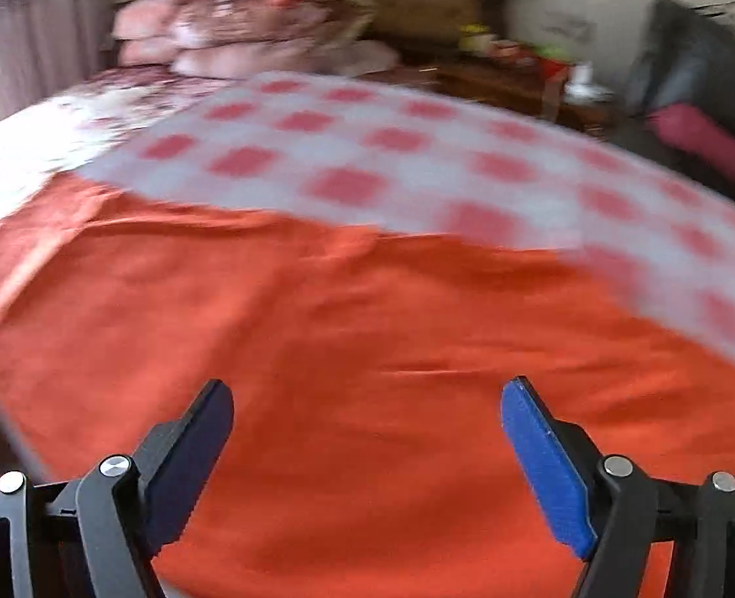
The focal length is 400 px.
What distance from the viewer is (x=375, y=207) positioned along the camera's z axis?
0.300 m

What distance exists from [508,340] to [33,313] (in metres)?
0.298

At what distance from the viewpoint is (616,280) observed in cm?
25.2

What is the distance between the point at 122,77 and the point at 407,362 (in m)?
1.973

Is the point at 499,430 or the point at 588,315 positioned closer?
the point at 499,430

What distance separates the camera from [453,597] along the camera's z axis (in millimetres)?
116

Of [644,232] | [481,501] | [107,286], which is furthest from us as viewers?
[644,232]

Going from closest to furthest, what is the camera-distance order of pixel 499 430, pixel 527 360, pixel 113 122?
pixel 499 430, pixel 527 360, pixel 113 122

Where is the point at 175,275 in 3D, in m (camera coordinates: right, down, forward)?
(-0.118, -0.014, 0.229)

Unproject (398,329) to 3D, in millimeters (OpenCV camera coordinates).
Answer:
(16, 15, 203)

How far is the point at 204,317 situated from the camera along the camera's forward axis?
205mm

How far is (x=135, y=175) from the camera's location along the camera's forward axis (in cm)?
33.9

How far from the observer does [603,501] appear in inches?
2.49

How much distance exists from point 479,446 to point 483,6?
146.3cm

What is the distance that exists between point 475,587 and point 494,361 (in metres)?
0.106

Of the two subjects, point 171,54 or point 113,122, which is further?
point 171,54

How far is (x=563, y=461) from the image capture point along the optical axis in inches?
2.92

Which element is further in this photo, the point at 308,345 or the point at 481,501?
the point at 308,345

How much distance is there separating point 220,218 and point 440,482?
0.724 ft

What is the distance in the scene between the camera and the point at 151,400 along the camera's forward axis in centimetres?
16.9

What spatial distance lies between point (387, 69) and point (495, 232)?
4.171 feet

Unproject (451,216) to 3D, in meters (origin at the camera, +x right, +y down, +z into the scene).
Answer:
(0.063, -0.061, 0.296)

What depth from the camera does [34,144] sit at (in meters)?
0.932
